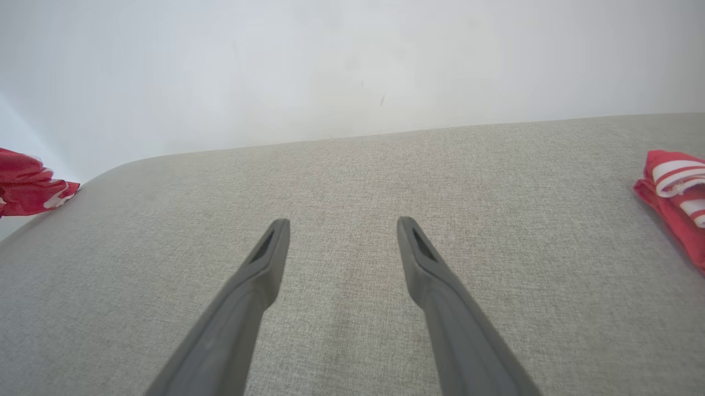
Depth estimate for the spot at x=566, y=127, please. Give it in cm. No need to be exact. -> 28
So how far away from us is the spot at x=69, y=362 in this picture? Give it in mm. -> 174
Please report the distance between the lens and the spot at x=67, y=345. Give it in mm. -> 185
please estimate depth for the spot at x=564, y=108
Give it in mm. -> 426
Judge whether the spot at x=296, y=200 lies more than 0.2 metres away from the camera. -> Yes
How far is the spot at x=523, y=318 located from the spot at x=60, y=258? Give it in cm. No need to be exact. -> 42
